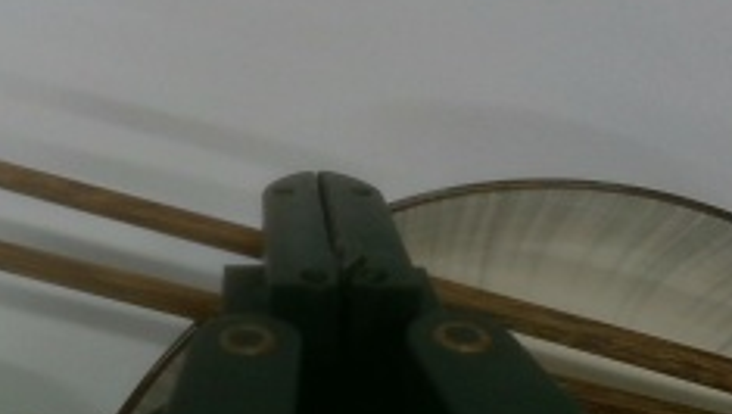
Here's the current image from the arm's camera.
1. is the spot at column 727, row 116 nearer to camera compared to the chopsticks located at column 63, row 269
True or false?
False.
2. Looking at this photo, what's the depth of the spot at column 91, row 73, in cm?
14.3 centimeters.
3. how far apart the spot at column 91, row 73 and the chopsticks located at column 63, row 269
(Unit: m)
0.044 meters.
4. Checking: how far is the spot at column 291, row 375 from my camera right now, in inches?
2.5 inches.
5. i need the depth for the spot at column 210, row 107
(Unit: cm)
14.7 centimeters.
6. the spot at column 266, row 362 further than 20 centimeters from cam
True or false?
False.
